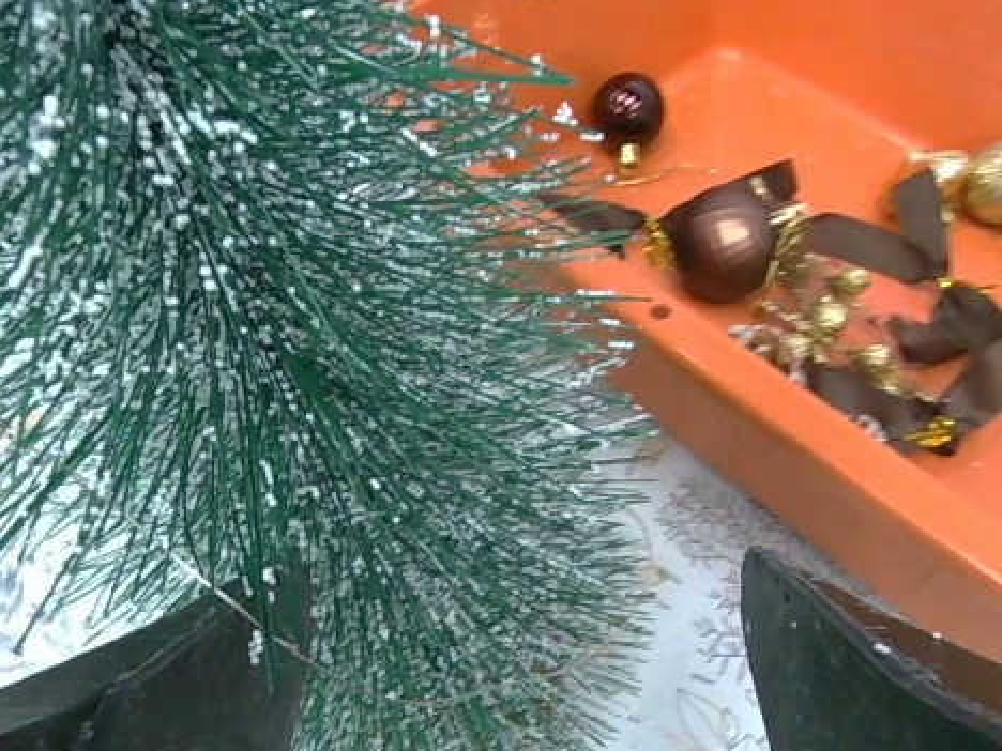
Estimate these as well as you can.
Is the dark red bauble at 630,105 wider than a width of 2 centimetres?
Yes
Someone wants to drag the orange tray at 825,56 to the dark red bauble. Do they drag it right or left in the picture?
Left
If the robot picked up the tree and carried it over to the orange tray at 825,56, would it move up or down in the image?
Up
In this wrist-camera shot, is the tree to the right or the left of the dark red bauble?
Left
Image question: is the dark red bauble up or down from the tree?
Up
